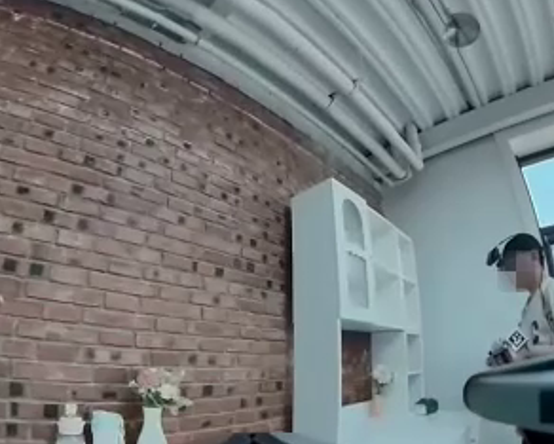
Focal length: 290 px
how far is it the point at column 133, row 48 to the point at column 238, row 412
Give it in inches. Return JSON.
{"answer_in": 65.8}
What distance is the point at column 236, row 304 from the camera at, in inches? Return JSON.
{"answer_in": 43.3}
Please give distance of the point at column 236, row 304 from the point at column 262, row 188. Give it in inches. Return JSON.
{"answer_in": 24.3}
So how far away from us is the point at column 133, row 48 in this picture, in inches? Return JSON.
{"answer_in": 47.1}
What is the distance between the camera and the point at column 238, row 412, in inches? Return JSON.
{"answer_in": 36.5}
